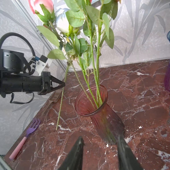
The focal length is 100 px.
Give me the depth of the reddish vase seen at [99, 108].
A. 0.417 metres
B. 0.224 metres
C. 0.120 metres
B.
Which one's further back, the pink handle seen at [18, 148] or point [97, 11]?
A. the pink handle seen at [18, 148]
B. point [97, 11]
A.
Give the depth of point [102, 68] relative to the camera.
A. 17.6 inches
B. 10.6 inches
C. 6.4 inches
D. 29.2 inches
D.
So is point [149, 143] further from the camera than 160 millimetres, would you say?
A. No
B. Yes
B.
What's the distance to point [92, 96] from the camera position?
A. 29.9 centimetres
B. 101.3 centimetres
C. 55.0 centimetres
A.
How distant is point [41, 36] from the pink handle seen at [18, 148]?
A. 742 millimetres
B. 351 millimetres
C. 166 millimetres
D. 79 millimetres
A.
